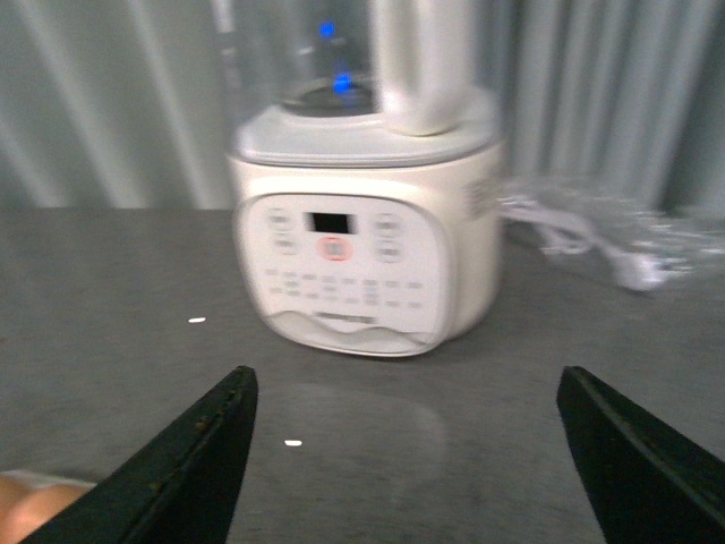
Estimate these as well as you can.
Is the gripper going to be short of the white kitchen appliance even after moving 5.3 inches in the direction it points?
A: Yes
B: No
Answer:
A
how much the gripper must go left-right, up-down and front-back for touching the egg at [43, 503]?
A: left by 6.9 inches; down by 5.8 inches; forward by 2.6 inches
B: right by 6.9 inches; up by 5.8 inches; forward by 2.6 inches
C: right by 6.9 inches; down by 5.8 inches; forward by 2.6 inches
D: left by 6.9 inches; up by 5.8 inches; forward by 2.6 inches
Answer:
A
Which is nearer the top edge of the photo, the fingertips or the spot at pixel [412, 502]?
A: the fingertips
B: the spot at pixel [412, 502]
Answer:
A
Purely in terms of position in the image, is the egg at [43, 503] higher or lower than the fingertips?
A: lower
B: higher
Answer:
A
